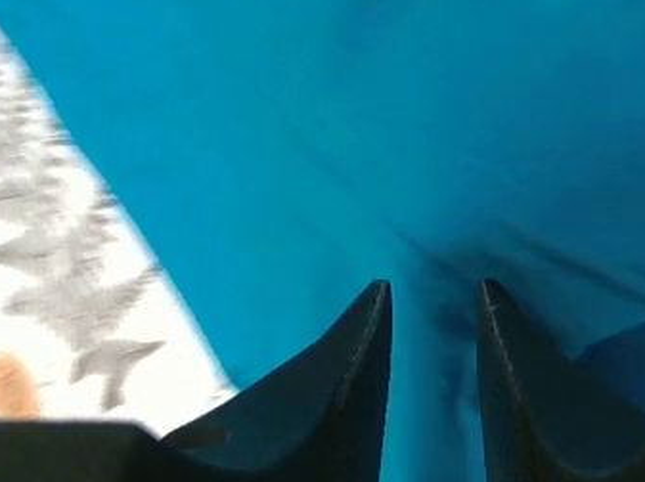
The depth of the surface at <228, 16> exceeds that of the surface at <448, 60> by 4.2 cm.
Judging by eye, the surface at <48, 291> is 29.2 cm from the camera.
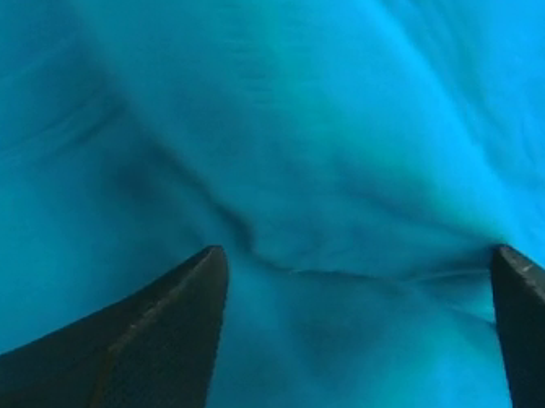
The depth of the surface at <479, 210> exceeds that of the surface at <95, 347> by 5.9 cm.
Judging by eye, the surface at <100, 218> is 17.2 cm from the camera.
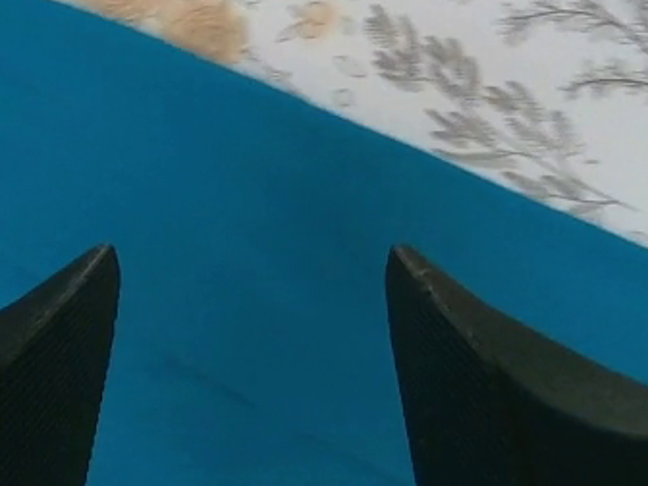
Judging by eye, the surface at <610, 114> is 26.6 cm from the camera.
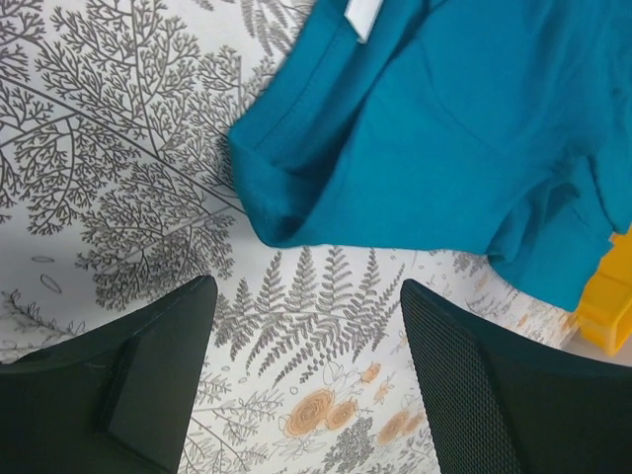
Judging by eye, the surface at <549, 399> is 5.7 cm from the camera.
